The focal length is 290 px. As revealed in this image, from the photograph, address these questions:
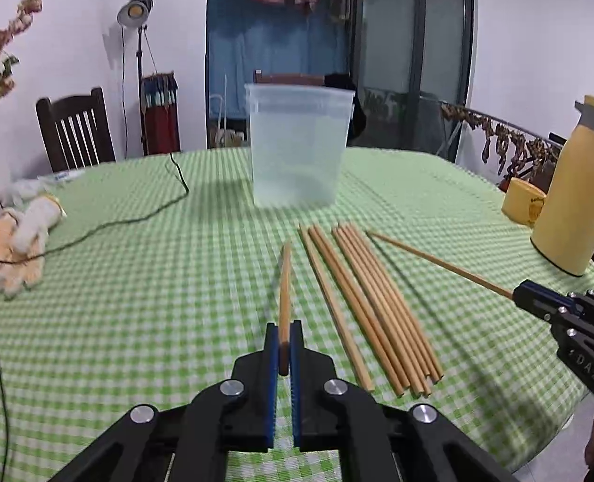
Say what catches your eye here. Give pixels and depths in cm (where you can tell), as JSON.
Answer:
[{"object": "yellow mug", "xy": [523, 208], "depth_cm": 47.1}, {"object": "translucent plastic cup", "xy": [298, 144], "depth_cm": 38.1}, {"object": "yellow thermos jug", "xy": [580, 187]}, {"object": "green checked tablecloth", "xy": [144, 300], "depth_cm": 24.3}, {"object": "black cable", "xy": [96, 229]}]

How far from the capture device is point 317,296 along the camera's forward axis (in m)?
0.269

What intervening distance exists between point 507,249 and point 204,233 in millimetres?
462

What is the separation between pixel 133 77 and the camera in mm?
1362

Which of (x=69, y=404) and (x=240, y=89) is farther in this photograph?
(x=240, y=89)

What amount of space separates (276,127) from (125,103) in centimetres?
164.4

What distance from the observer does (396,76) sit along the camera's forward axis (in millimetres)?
2087

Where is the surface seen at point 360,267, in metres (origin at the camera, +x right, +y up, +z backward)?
(0.069, -0.028, -0.306)

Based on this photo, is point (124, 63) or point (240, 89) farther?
point (240, 89)

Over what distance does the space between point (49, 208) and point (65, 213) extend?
4.4 cm

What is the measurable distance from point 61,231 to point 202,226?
0.780 feet

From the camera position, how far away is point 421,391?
6.99 inches

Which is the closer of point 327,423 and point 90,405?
point 327,423

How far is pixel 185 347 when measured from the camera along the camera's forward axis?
0.205 metres

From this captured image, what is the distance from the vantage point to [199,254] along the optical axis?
31.4 cm

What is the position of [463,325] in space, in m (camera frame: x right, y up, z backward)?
(0.165, -0.080, -0.243)

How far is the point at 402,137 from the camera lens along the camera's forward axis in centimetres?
240.3

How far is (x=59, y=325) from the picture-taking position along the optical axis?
0.198 m
